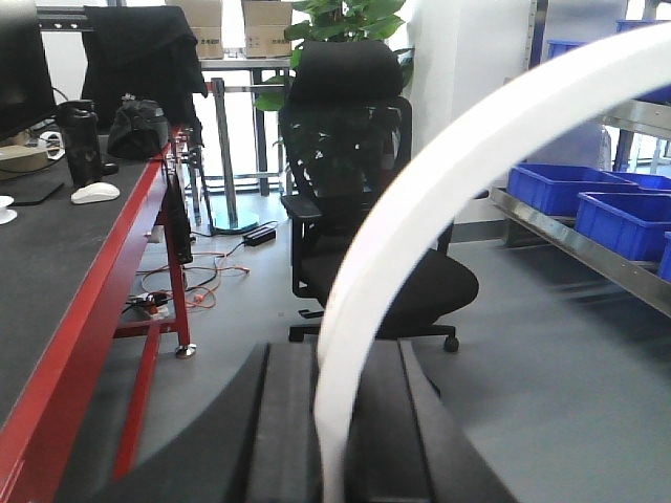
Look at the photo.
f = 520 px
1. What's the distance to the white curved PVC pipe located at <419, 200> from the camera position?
0.080 metres from the camera.
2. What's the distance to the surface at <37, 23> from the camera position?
1.329 metres from the camera.
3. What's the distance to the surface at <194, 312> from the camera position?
2.137 metres from the camera.
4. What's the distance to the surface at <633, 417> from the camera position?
1.572 metres from the camera.
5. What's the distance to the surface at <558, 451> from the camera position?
1.459 metres from the camera.
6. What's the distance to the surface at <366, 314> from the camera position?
0.083 metres from the camera.
